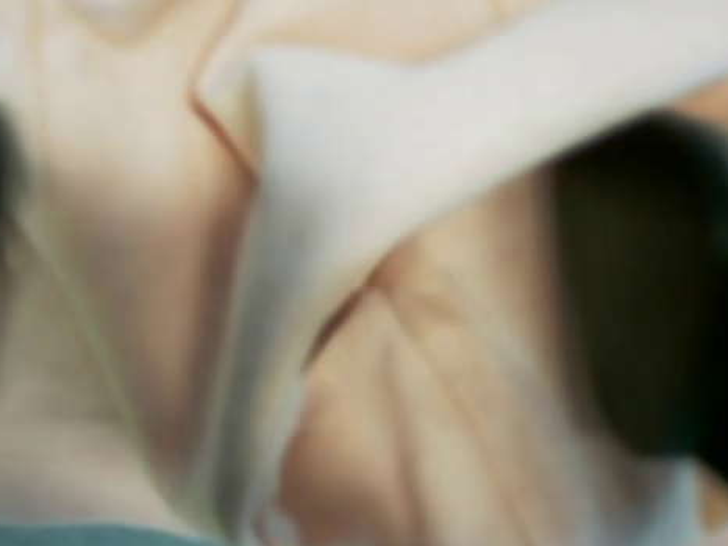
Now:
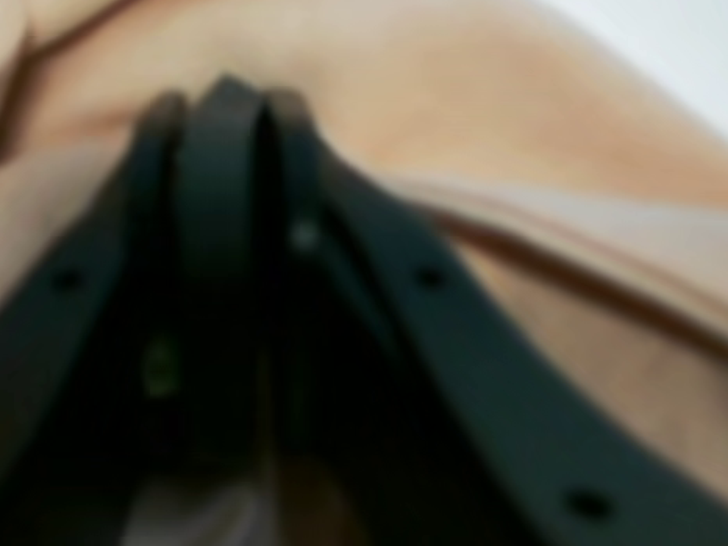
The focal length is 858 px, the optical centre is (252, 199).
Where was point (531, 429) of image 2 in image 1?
on the gripper
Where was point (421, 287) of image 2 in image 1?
on the gripper
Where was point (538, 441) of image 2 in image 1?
on the gripper
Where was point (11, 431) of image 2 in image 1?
on the gripper
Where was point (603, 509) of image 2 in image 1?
on the gripper
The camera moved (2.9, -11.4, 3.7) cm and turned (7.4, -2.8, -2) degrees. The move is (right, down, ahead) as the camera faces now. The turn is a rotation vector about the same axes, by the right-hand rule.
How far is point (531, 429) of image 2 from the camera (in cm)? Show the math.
Same point in image 1: it moves with the camera, so can't triangulate
Estimated depth: about 6.5 cm
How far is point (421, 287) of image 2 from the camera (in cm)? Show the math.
Same point in image 1: it moves with the camera, so can't triangulate
Estimated depth: about 8.3 cm
